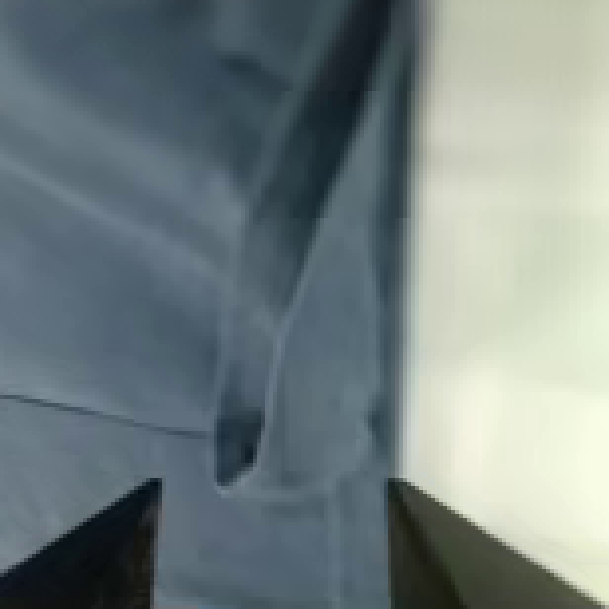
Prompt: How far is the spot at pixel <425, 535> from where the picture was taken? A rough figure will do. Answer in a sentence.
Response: The spot at pixel <425, 535> sits about 16 centimeters away.

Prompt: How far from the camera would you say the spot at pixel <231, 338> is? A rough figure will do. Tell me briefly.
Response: Somewhere near 25 centimeters.

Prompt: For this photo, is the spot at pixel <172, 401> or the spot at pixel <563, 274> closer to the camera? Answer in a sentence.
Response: I'd say the spot at pixel <563, 274>.

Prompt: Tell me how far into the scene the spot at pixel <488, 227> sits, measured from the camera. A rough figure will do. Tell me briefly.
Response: Looks like 20 centimeters.

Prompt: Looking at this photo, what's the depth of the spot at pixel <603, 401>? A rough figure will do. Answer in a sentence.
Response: It's roughly 21 centimeters from the lens.

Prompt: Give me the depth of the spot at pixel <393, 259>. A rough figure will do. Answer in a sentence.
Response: I'd say 22 centimeters.

